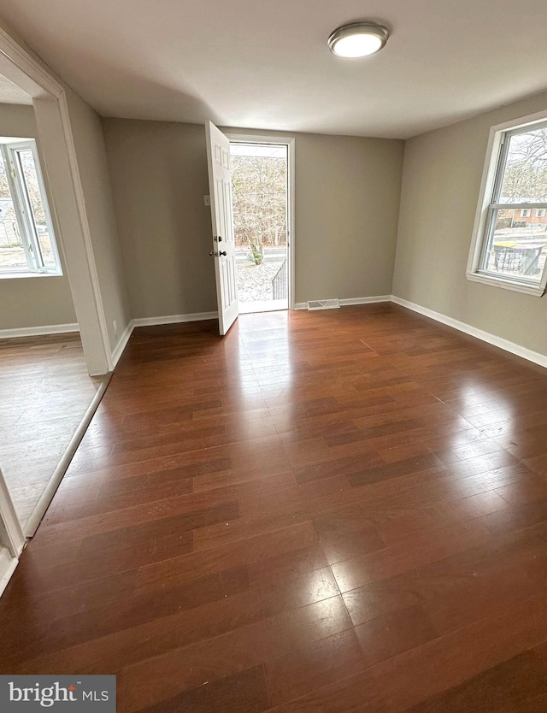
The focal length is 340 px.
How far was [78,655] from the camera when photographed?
1.07 m

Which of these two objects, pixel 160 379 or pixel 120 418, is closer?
pixel 120 418

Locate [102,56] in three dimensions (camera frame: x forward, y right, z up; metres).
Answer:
(2.15, -1.09, 1.90)

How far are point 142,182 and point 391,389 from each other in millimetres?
3459

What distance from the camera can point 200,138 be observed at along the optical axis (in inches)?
151

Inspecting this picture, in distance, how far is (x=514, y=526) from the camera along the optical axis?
1501mm

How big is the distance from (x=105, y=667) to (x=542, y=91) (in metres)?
4.52

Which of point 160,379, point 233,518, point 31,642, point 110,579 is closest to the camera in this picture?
point 31,642

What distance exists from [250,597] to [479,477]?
4.29 feet

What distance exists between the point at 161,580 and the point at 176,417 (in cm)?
116

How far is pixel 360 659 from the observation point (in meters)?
1.07

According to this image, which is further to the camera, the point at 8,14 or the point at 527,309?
the point at 527,309

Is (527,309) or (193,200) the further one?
(193,200)

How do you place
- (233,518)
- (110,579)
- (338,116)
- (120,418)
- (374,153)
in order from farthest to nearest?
(374,153), (338,116), (120,418), (233,518), (110,579)

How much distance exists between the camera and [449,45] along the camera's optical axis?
2.04 meters

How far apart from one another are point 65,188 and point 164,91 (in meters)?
1.16

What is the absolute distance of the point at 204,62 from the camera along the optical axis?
225cm

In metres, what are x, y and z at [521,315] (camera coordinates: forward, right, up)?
(3.24, 2.37, 0.39)

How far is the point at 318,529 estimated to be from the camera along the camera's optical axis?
150 cm

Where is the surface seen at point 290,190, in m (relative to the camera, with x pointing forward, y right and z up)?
(4.27, 0.21, 2.09)

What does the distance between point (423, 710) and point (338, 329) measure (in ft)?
11.1

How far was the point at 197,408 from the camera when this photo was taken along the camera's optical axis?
2453 millimetres

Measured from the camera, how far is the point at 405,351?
3.39 meters
